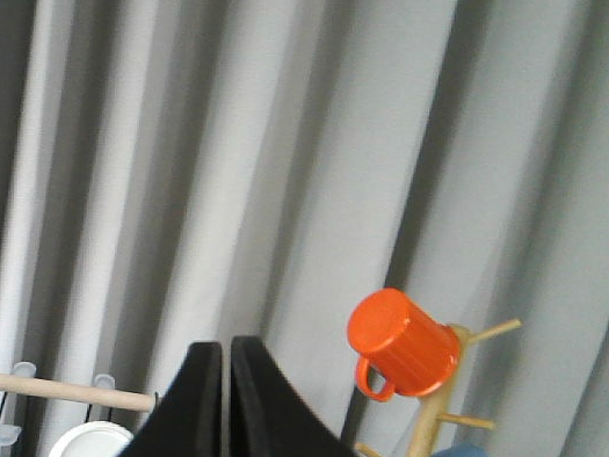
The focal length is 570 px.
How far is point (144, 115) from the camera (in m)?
0.557
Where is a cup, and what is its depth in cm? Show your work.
Pixel: (412, 349)
Edges: (365, 394), (424, 313)
Size in pixels = sqrt((424 - 365)^2 + (394 - 313)^2) = 100 px
True size ≈ 8.5 cm
Distance from the camera = focal length * true size / size in pixels = 570 * 8.5 / 100 = 48.5 cm
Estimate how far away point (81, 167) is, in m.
0.588
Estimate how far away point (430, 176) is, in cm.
64.2
